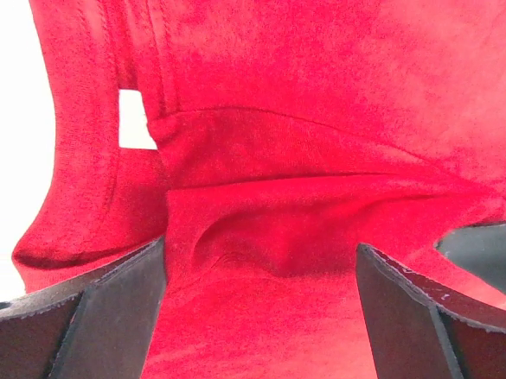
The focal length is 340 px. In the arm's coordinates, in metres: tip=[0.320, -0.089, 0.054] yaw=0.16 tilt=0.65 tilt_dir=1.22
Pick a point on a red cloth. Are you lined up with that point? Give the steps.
Red cloth: at (320, 127)
Spot straight below the gripper: (241, 221)
Offset right in the image: about 0.043 m
Offset up in the image: about 0.049 m
Image right, in the arm's axes = (cos(yaw), sin(yaw)) = (cos(0.16), sin(0.16)) = (0.987, 0.159)
Image up, in the arm's axes = (-sin(yaw), cos(yaw)) = (-0.159, 0.987)
Move = offset right * image right + offset up * image up = 0.043 * (0.987, 0.159) + 0.049 * (-0.159, 0.987) = (0.035, 0.055) m
Target = tip + move = (0.320, -0.089) + (0.035, 0.055) = (0.355, -0.034) m
Length of the move = sqrt(0.035^2 + 0.055^2) = 0.065 m
Lined up (within 0.02 m)? 0.065 >= 0.02, so no
